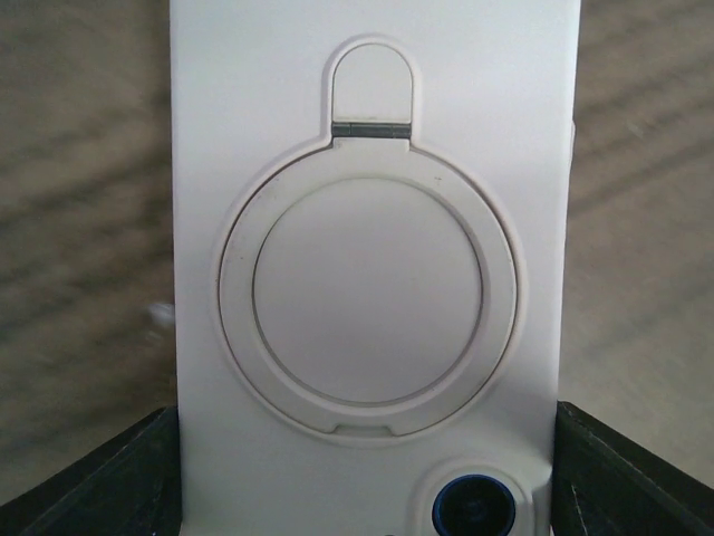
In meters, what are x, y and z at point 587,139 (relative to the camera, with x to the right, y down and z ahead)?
(0.060, -0.035, 0.114)

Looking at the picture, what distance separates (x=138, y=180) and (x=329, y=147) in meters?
0.04

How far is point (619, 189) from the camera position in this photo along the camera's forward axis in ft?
0.39

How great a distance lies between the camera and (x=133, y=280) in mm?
92

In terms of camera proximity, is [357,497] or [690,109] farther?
[690,109]

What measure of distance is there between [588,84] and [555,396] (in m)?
0.08

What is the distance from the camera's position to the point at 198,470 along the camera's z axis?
0.279 ft

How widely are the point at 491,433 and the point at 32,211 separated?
101 millimetres

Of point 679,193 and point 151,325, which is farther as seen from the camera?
point 679,193

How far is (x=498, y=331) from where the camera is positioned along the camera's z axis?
0.271 feet

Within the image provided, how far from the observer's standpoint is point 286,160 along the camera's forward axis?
0.263 ft

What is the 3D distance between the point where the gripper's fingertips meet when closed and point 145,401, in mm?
49

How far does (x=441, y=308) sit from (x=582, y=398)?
69mm

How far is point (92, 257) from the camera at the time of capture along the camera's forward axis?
0.295 feet

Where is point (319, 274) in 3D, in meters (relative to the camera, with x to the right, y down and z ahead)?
(-0.008, 0.000, 0.082)

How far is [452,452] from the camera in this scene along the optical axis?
84 millimetres

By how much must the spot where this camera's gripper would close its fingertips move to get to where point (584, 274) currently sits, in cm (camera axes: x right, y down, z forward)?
(6.0, -3.4, 2.4)

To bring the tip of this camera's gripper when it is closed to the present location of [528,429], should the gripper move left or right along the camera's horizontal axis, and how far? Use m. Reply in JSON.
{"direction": "right", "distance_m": 0.032}

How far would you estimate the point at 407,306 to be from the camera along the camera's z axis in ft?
0.27

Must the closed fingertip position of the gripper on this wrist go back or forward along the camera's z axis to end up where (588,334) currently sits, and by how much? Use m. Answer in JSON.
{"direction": "forward", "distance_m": 0.027}

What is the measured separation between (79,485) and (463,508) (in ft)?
0.21

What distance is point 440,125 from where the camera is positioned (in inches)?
3.16

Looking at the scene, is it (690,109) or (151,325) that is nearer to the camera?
(151,325)

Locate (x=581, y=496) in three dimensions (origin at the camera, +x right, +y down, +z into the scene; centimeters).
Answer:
(3.9, 4.0, 7.7)

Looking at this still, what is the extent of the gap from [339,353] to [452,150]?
0.04 metres
